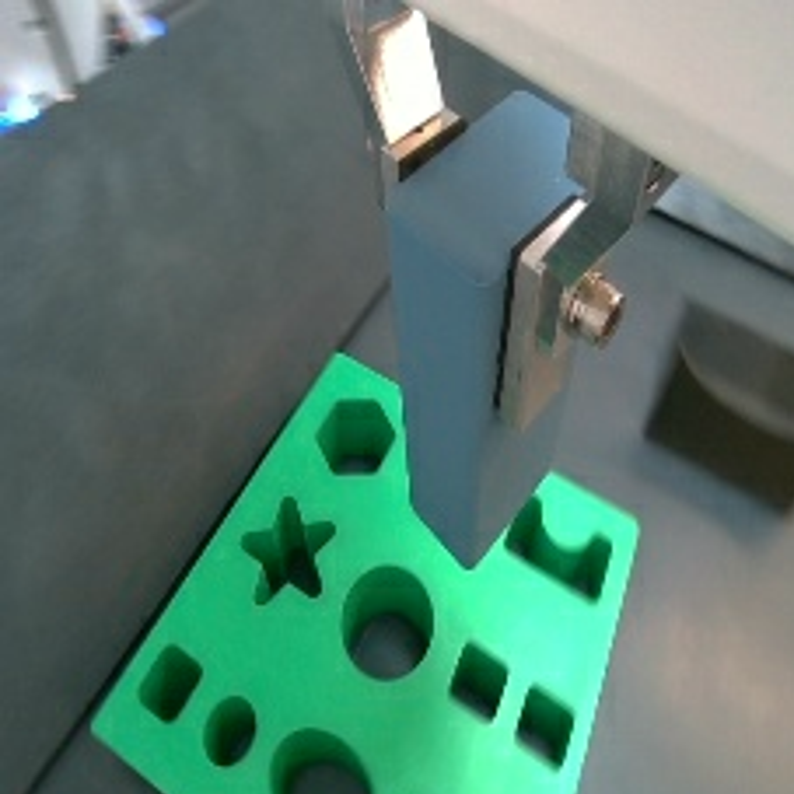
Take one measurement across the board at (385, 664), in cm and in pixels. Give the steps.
Actual size ≈ 22.9 cm
Edges: (199, 560), (580, 774)
Size in pixels = √((580 − 199)² + (774 − 560)²) = 437 px
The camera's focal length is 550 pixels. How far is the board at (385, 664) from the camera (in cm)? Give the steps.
Distance = focal length × actual size ÷ size in pixels = 550 × 22.9 ÷ 437 = 28.8 cm
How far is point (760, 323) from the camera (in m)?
0.520
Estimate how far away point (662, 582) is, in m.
0.388
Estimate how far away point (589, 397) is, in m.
0.464
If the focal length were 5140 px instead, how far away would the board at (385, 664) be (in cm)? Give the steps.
Distance = focal length × actual size ÷ size in pixels = 5140 × 22.9 ÷ 437 = 269.4 cm
